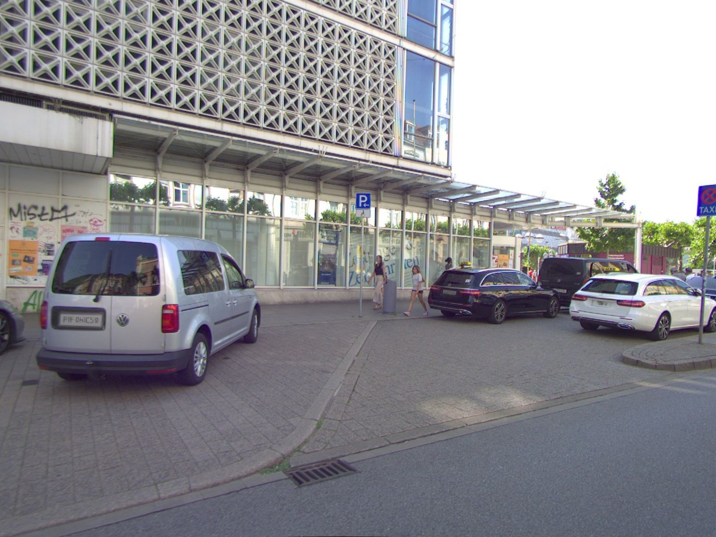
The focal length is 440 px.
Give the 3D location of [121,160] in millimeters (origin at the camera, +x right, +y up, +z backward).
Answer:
(-6477, 2829, -11866)

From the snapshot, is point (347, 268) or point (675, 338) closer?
point (675, 338)

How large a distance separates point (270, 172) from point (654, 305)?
11.2 meters

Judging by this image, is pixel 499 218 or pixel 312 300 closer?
pixel 312 300

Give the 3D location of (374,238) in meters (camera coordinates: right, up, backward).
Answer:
(0.62, 1.09, -16.74)

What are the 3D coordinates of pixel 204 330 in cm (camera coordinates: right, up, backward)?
(-201, -78, -570)

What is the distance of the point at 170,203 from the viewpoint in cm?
1258

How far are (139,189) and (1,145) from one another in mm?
4034

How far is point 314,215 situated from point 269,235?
183 cm

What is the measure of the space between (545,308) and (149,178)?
12.5 meters

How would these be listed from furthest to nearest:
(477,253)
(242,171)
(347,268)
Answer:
(477,253) → (347,268) → (242,171)

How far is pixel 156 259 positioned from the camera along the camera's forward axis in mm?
4811

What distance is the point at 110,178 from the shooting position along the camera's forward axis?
1176cm

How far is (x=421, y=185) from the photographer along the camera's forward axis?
1652 centimetres

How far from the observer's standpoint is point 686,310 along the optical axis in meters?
11.5

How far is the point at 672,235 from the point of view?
121 ft

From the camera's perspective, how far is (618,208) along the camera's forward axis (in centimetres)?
2659

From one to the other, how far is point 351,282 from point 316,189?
3806 millimetres

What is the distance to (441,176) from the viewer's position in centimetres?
1529

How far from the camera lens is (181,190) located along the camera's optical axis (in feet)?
48.6

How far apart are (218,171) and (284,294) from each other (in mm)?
4267

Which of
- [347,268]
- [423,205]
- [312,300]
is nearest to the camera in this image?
[312,300]

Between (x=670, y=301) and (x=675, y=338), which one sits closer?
(x=675, y=338)
